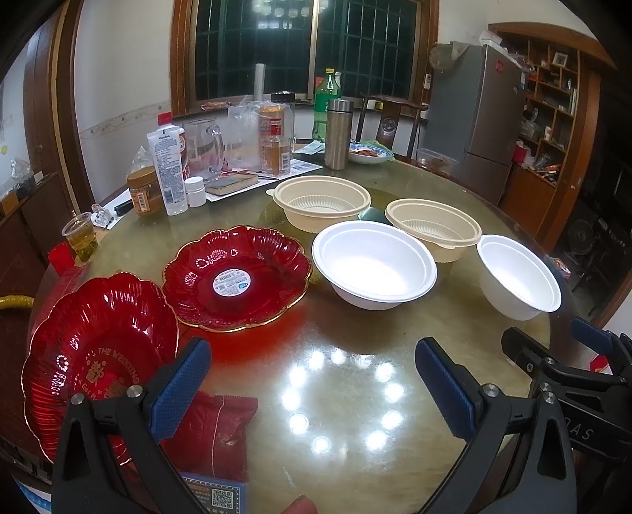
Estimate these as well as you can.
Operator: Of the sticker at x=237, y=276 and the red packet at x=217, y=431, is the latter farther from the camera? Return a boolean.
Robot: false
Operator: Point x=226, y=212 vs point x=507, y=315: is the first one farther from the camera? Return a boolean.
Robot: true
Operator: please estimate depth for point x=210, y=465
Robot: approximately 12.7 centimetres
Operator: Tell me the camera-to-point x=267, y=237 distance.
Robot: approximately 29.4 centimetres
